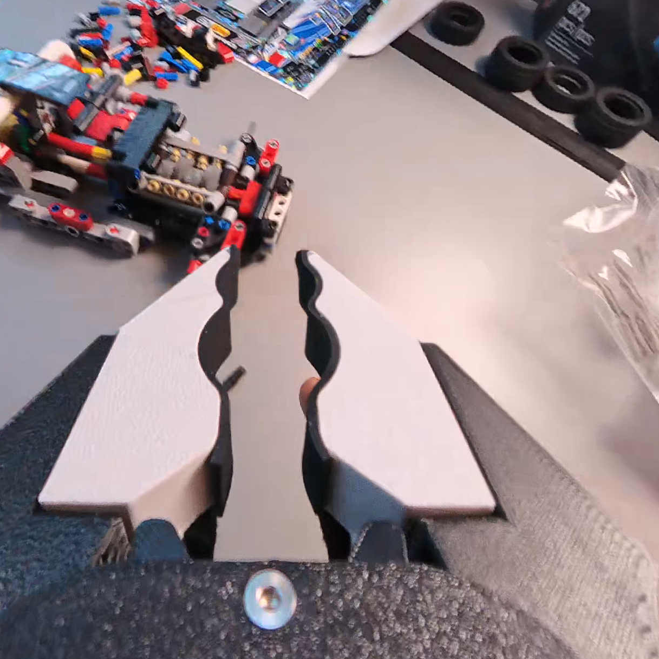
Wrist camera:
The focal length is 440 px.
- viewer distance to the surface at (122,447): 69 mm
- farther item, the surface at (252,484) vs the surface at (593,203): the surface at (593,203)
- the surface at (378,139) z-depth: 308 mm
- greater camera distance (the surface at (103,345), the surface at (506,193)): the surface at (506,193)
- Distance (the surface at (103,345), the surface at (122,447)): 29 mm
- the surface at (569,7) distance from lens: 358 mm
